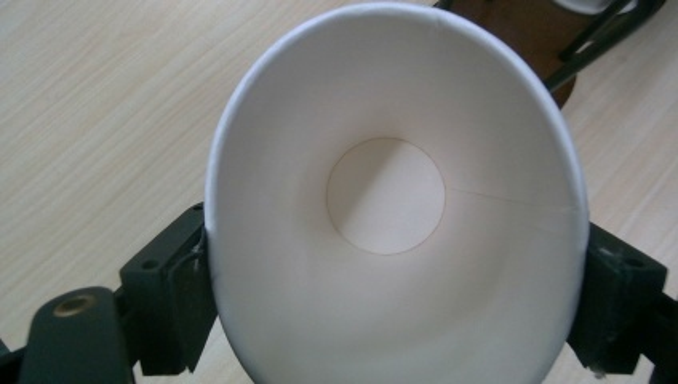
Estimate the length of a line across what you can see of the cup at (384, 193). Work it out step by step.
Actual size ~ 8.1 cm
Edge pixels: (207, 193), (584, 193)
Size in the image = 584 - 207 = 377 px
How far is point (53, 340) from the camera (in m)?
0.053
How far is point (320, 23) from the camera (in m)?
0.075
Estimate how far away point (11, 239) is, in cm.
22.3
